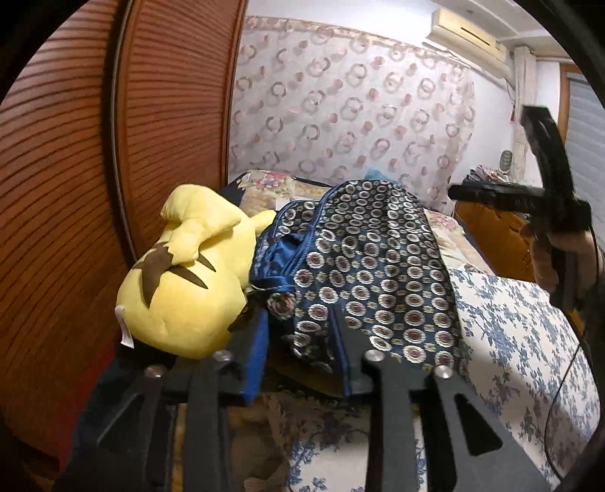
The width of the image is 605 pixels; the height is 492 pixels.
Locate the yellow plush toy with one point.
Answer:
(181,280)

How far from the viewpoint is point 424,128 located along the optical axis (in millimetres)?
1635

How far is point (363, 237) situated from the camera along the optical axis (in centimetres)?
21.1

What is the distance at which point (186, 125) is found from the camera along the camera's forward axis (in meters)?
0.670

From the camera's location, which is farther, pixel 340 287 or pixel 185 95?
pixel 185 95

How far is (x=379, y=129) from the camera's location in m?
1.721

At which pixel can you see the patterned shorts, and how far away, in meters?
[362, 265], 0.181 meters

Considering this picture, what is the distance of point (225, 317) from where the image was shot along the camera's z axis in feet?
1.145

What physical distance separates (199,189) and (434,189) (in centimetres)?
213.1

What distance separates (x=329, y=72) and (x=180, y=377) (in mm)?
2089

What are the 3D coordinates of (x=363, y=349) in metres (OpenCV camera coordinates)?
(0.023, 0.036, 0.078)

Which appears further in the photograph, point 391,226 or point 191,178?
point 191,178

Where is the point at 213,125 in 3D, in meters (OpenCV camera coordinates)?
(-0.390, -0.560, 0.872)

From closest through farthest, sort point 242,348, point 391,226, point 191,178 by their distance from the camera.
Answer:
point 242,348 → point 391,226 → point 191,178

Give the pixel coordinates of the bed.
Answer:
(529, 340)

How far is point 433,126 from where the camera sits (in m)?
1.597

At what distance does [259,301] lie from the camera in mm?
105

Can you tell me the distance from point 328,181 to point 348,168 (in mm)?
216

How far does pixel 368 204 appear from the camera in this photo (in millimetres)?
270

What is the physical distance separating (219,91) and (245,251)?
81.7 centimetres
